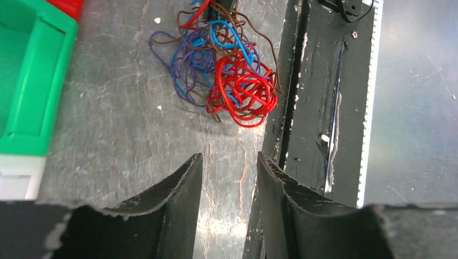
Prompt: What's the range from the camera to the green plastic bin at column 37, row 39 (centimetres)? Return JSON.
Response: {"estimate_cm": 18.0}

